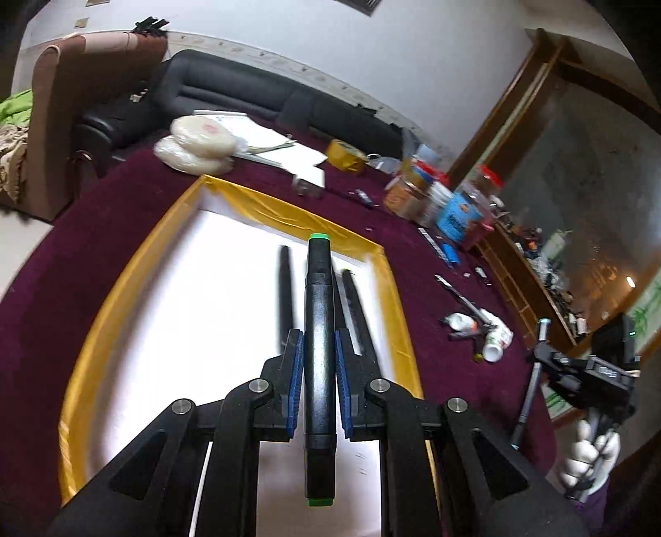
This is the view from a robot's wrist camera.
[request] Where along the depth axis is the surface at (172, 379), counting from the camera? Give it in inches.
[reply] 5
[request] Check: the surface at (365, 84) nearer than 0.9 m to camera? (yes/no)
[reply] no
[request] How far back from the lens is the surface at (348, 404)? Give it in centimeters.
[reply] 7
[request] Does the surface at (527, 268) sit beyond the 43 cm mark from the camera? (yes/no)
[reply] yes
